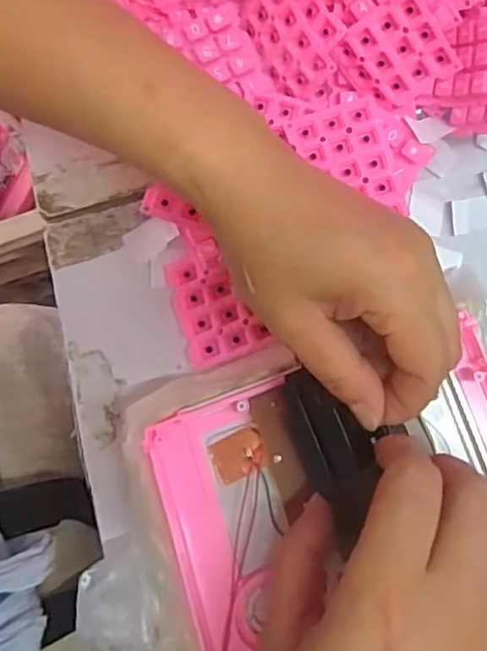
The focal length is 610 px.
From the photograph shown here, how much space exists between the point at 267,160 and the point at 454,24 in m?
0.150

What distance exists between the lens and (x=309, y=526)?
0.257 metres

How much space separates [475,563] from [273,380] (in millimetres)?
120

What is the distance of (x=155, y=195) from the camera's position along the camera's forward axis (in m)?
0.319

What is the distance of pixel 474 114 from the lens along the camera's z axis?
0.303 m

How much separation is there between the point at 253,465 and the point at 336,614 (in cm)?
10.7

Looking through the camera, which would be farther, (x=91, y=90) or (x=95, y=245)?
(x=95, y=245)

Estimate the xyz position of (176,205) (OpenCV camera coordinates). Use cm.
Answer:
(-3.3, -6.5, 32.2)

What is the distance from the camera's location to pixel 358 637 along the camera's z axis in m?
0.196

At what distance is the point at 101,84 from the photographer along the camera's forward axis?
0.748 feet

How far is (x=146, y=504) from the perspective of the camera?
1.010ft

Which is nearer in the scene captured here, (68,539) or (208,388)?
(208,388)

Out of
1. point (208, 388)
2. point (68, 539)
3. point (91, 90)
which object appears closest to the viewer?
point (91, 90)

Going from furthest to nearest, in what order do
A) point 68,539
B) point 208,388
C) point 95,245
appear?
point 68,539 → point 95,245 → point 208,388

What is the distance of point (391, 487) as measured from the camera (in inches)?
8.49

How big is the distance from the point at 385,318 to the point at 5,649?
0.220 metres

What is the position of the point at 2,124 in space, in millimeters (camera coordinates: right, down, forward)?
(-262, -228, 691)

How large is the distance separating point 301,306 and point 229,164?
0.061 metres

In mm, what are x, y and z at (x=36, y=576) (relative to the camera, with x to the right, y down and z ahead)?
(-91, 109, 327)

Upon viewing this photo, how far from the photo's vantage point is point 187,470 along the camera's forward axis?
315mm

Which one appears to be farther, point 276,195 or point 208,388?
point 208,388

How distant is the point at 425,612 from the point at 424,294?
10.0 centimetres

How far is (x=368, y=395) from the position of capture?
0.253 meters
